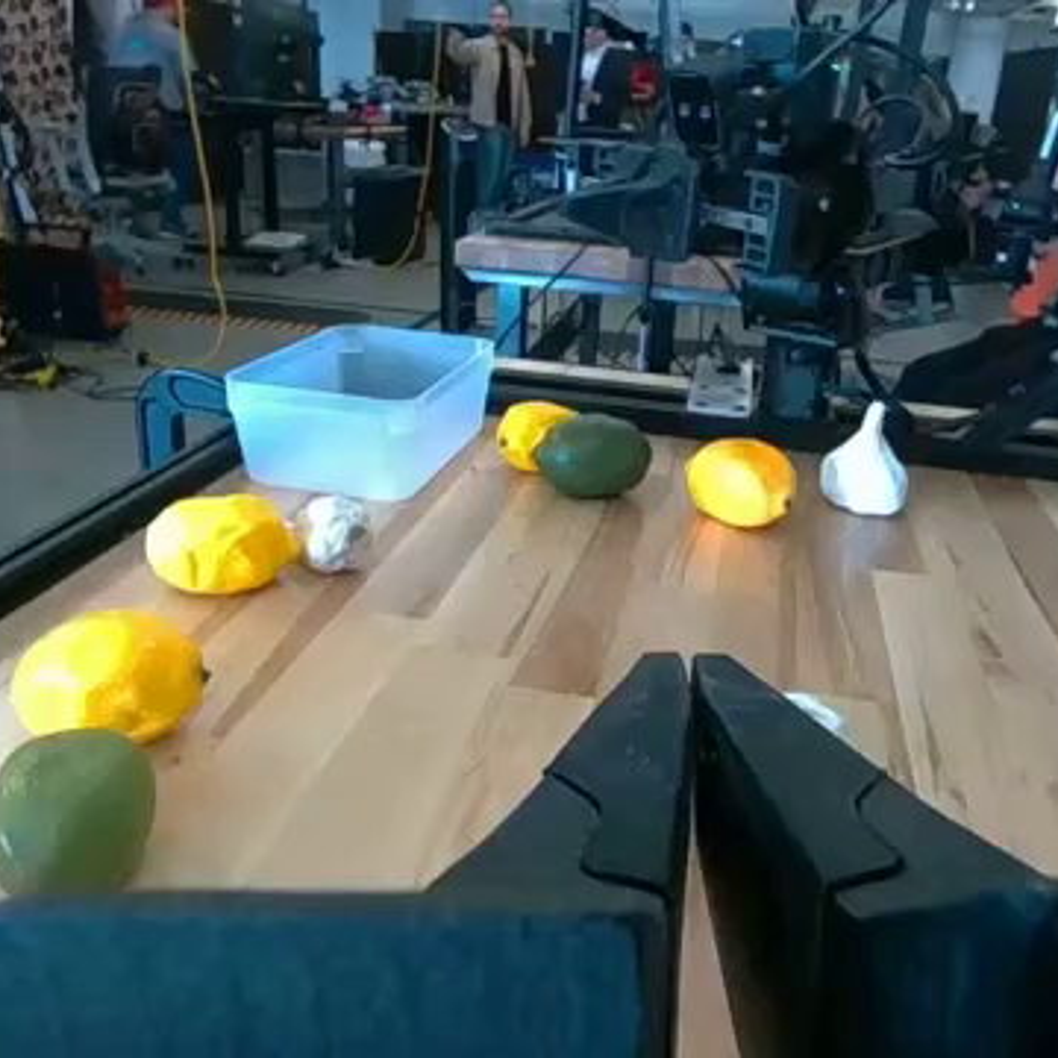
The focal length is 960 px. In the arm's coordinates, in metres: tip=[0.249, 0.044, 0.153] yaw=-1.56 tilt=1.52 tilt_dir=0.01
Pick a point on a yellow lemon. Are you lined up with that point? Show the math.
Yellow lemon: at (110, 674)
Spot straight below the gripper: below the picture
Offset right in the picture ≈ -0.180 m
Offset up in the picture ≈ 0.196 m
Picture right, in the arm's axes = (cos(yaw), sin(yaw)) = (cos(-1.56), sin(-1.56)) = (0.011, -1.000)
Picture up, in the arm's axes = (-sin(yaw), cos(yaw)) = (1.000, 0.011)
Move = offset right · picture right + offset up · picture up = -0.180 · (0.011, -1.000) + 0.196 · (1.000, 0.011) = (0.194, 0.182) m
Goal = tip + move = (0.249, 0.044) + (0.194, 0.182) = (0.443, 0.226) m
Length of the move = √(0.194² + 0.182²) = 0.266 m
Lined up (within 0.02 m)? 0.266 ≥ 0.02, so no
